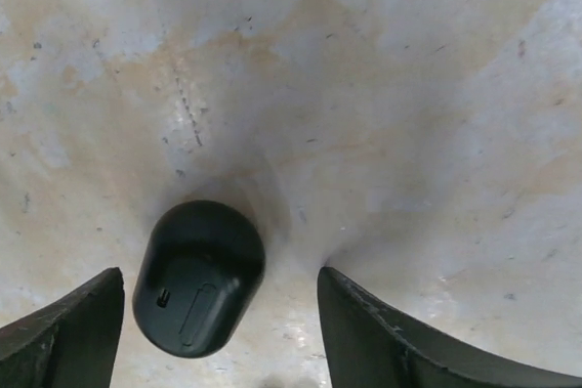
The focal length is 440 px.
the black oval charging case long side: 2.0 inches
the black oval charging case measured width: 1.4 inches
